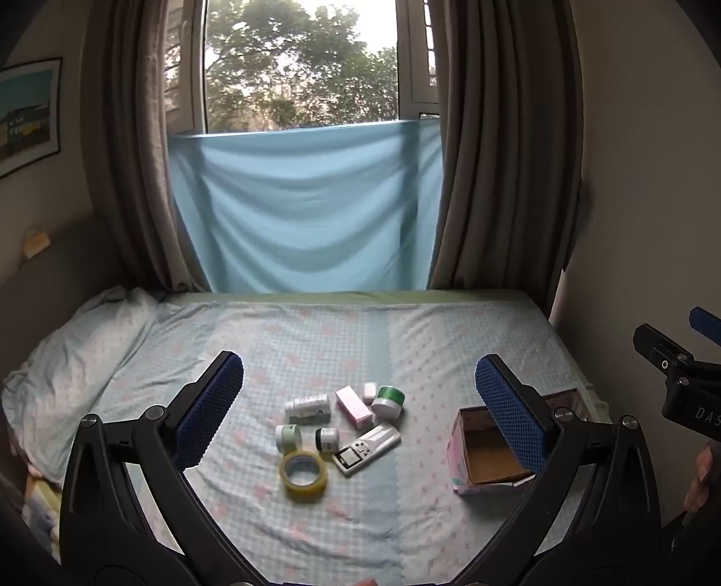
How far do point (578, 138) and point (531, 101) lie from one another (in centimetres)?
21.6

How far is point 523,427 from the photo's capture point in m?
0.074

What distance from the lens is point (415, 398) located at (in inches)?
25.33

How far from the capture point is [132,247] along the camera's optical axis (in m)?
0.983

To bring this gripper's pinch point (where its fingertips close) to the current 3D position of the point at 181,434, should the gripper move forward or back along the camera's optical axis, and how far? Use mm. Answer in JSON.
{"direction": "back", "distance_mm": 66}

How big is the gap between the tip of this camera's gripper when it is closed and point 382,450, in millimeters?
525

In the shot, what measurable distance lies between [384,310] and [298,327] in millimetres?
298

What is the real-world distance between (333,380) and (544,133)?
108.5 centimetres

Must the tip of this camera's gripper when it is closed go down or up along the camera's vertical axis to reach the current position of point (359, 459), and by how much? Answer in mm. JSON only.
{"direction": "down", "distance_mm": 354}

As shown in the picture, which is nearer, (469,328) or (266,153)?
(469,328)

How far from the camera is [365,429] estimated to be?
0.580 meters

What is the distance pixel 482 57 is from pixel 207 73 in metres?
1.123

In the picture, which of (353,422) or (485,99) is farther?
(485,99)

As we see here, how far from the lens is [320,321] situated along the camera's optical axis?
0.911 m

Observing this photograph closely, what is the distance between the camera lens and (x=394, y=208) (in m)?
1.127

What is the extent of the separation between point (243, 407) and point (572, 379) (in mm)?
929

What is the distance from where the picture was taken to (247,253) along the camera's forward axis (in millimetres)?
1234

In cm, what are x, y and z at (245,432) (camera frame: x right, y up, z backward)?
(-28.0, -38.2, -55.5)

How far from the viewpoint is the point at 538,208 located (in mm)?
893

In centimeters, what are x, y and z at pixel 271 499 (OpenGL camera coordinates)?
(-18.3, -46.1, -41.0)

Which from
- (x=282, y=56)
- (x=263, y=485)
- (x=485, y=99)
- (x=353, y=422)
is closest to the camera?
(x=263, y=485)

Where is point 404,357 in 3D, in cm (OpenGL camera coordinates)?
(12.6, -23.5, -76.5)

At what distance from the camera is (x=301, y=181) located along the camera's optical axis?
1.078 meters

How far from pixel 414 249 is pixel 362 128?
56.7 centimetres

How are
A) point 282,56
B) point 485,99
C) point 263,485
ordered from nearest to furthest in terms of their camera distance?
1. point 263,485
2. point 485,99
3. point 282,56

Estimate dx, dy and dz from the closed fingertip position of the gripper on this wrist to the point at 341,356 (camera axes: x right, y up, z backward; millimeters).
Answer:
(-56, -200, -651)

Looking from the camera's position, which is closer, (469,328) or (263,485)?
(263,485)
